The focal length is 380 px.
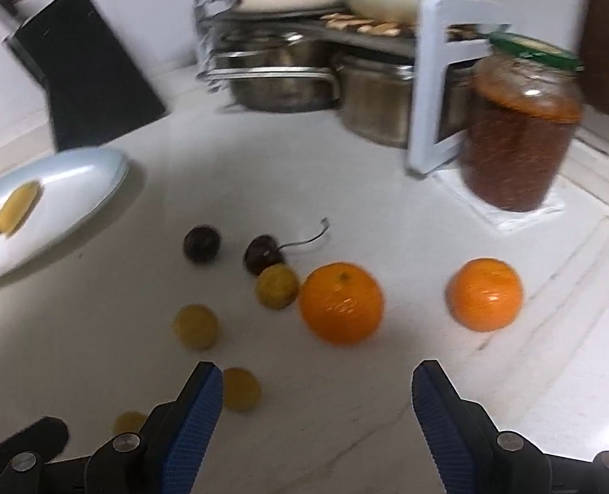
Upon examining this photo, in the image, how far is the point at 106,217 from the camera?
1.073 ft

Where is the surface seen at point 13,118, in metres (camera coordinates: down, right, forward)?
(-0.207, -0.455, 0.433)

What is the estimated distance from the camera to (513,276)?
0.198 metres

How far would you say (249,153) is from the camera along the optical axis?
396 mm

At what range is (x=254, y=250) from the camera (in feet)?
0.816

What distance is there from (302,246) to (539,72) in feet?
0.745

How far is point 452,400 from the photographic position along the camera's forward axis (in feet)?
0.287

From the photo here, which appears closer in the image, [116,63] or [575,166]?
[575,166]

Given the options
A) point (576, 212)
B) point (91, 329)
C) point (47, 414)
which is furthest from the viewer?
point (576, 212)

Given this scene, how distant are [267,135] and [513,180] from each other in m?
0.274

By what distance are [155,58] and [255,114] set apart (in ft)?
0.746

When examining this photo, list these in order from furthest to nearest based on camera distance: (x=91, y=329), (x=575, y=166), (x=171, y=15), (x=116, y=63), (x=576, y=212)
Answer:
(x=171, y=15), (x=116, y=63), (x=575, y=166), (x=576, y=212), (x=91, y=329)

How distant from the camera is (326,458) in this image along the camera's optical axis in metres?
0.164

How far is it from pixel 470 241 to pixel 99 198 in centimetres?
34.5

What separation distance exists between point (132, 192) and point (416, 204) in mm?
277

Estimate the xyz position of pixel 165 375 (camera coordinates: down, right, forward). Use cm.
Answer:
(7.5, -8.2, 20.2)

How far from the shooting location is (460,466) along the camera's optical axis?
0.070 m

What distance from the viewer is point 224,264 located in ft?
0.886

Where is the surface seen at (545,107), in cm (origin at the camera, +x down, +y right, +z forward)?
(-10.7, 17.8, 22.6)

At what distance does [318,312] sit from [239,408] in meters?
0.066

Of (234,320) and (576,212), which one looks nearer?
(234,320)

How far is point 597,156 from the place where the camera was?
0.305 meters

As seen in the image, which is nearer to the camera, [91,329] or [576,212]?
[91,329]
